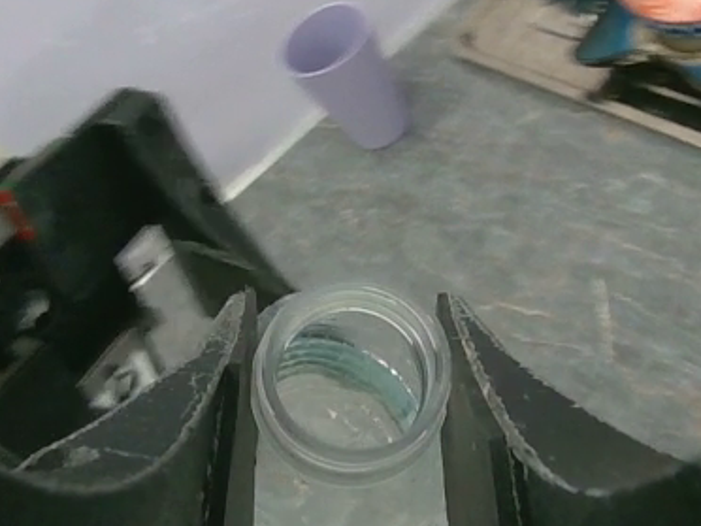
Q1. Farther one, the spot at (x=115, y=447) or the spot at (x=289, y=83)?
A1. The spot at (x=289, y=83)

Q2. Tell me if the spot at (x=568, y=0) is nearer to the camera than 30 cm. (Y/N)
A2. N

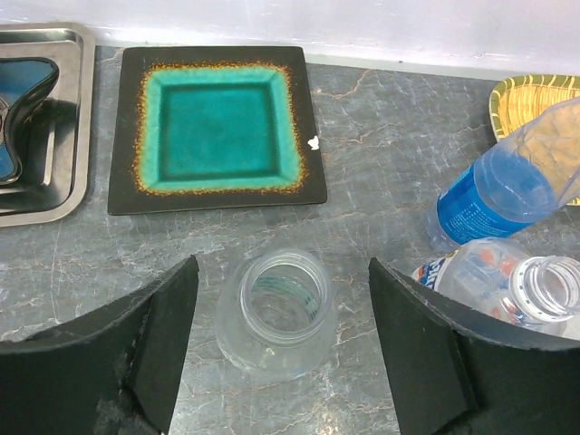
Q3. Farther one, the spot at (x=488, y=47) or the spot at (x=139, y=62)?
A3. The spot at (x=488, y=47)

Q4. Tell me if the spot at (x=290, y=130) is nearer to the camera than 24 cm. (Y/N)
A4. N

